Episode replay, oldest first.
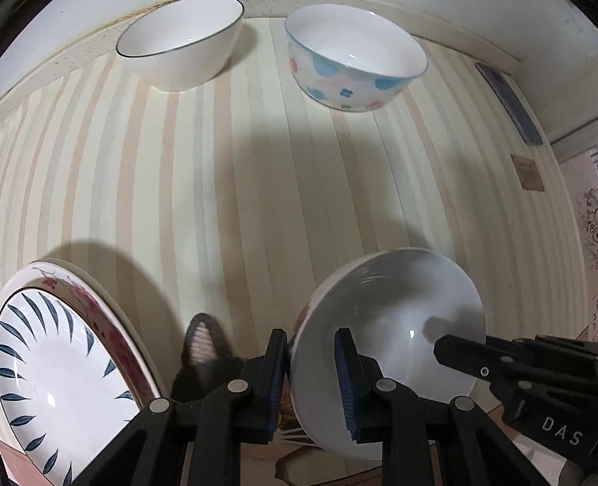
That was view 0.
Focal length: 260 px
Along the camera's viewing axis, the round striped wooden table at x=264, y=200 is 18.0 cm out.
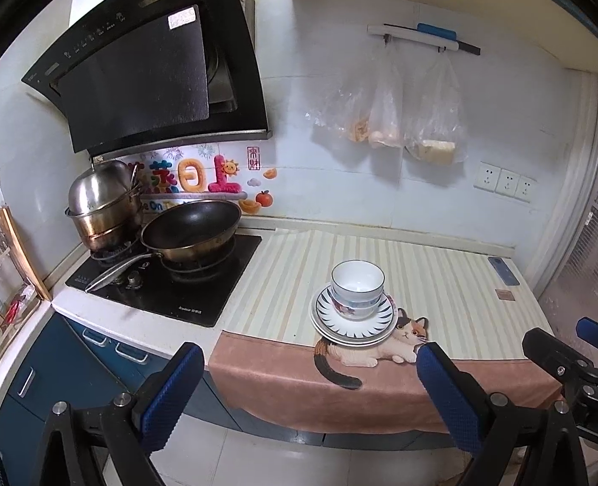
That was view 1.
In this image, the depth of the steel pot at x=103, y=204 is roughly 66.8 cm.
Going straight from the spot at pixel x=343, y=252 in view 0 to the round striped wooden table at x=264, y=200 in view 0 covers 6.6 cm.
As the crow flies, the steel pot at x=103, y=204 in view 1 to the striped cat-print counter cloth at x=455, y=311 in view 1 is 111.8 cm.
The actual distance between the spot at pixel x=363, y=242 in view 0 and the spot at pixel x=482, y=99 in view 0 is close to 30.1 cm.
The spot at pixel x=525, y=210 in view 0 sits 22.2 cm from the camera.
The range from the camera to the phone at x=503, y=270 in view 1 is 73.7 cm.
